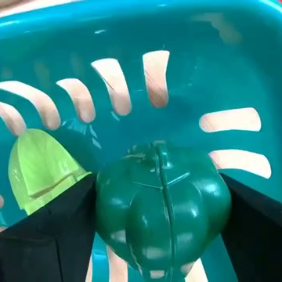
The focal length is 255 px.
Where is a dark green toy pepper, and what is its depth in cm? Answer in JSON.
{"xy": [162, 199], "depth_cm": 7.7}
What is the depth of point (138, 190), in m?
0.08
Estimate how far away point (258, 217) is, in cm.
7.2
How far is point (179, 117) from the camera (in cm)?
17.6
